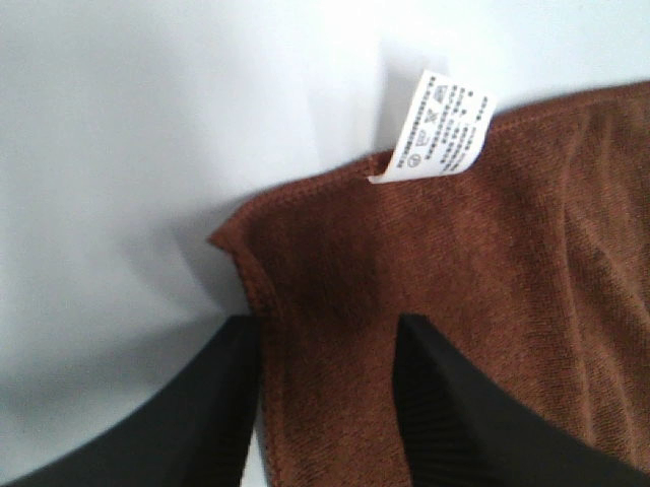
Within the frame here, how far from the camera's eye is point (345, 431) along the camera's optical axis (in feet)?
0.453

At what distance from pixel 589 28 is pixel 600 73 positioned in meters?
0.016

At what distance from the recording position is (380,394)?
0.143m

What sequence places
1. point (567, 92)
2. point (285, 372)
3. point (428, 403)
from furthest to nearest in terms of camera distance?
point (567, 92)
point (285, 372)
point (428, 403)

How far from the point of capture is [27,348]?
10.4 cm

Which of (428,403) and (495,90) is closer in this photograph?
(428,403)

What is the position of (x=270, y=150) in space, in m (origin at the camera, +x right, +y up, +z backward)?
(-0.013, 0.017, -0.124)

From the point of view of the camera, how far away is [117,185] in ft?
0.358

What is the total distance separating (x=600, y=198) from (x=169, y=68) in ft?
0.496

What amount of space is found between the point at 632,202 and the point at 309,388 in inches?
5.51

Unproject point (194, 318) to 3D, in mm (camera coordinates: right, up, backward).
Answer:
(-30, -23, -118)

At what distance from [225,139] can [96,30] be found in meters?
0.034

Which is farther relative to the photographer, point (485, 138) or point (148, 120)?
point (485, 138)

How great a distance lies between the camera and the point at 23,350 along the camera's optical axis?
10.4 cm

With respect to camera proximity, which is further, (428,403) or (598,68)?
(598,68)

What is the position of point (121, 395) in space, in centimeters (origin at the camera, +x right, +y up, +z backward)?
(-4.5, -3.9, -11.3)

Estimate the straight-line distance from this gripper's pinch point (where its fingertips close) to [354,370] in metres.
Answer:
0.022

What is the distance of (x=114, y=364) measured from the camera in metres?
0.112

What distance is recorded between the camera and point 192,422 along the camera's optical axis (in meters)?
0.074

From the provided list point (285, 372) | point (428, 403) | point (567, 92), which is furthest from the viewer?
point (567, 92)

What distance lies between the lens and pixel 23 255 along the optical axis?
0.103 metres

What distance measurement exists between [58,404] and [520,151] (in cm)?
14.0

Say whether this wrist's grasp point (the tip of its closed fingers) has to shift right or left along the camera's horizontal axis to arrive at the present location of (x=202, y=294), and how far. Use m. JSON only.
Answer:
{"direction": "left", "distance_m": 0.028}

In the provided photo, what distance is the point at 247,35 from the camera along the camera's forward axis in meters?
0.119

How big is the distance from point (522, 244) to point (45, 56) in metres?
0.139

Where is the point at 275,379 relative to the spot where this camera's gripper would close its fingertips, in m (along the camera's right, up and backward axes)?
(-0.012, -0.009, -0.007)

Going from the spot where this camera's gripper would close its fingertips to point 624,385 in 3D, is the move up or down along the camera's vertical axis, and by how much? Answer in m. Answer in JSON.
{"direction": "down", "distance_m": 0.030}
